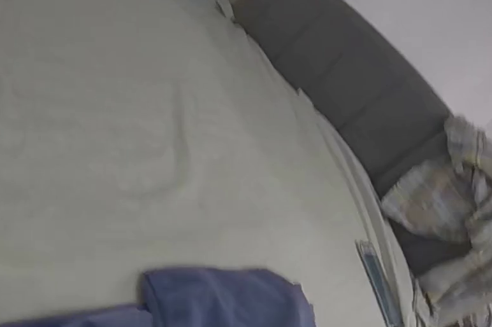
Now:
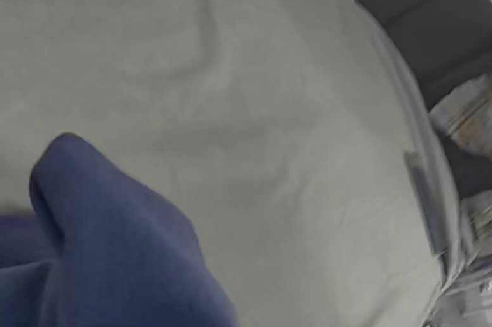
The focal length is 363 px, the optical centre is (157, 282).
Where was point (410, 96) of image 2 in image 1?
[362, 190]
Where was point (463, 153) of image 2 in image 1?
[412, 235]
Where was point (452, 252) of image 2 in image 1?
[407, 325]
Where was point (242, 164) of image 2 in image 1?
[206, 258]
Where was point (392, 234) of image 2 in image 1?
[342, 311]
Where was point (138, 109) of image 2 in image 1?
[130, 218]
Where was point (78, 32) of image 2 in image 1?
[88, 157]
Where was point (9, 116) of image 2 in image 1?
[43, 217]
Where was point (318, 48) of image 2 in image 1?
[275, 159]
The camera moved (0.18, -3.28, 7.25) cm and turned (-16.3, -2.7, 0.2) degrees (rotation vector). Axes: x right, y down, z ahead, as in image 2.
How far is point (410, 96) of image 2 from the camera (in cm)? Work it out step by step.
Same point in image 1: (362, 190)
Lens distortion: too large to triangulate
Estimated depth ≈ 51.2 cm
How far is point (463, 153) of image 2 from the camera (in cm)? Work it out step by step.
Same point in image 1: (412, 235)
Lens distortion: too large to triangulate
Estimated depth ≈ 49.1 cm
